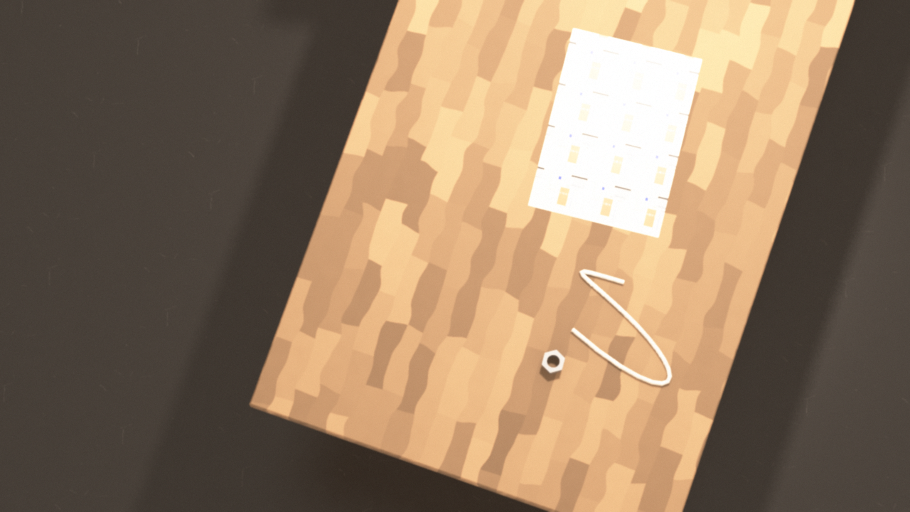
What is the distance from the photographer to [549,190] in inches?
184.60

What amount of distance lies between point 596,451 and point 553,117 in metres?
0.535

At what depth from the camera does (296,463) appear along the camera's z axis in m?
5.257

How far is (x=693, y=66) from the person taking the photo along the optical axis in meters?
4.728

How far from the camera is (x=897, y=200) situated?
534.9 cm

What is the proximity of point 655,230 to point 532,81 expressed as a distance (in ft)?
1.009

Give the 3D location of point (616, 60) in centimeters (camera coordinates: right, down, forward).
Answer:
(25.6, -31.1, 473.0)

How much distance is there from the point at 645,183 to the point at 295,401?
2.124 ft

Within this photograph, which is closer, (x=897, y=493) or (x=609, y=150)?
(x=609, y=150)

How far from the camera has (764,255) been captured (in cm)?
466.8

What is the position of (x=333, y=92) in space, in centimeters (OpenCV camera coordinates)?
(-22.0, -29.6, 538.9)

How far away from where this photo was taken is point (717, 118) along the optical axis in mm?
4712

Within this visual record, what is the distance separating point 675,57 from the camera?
4731 millimetres

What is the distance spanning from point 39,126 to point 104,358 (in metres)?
0.443

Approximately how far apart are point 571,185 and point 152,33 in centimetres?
106.7

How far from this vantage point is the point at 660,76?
4.725 metres

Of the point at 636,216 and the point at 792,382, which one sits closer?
the point at 636,216

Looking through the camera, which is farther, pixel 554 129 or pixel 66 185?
pixel 66 185

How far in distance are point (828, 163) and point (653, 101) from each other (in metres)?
0.742

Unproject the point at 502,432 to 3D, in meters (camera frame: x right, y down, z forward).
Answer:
(0.074, 0.272, 4.614)

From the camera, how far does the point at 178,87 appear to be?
539.1 cm
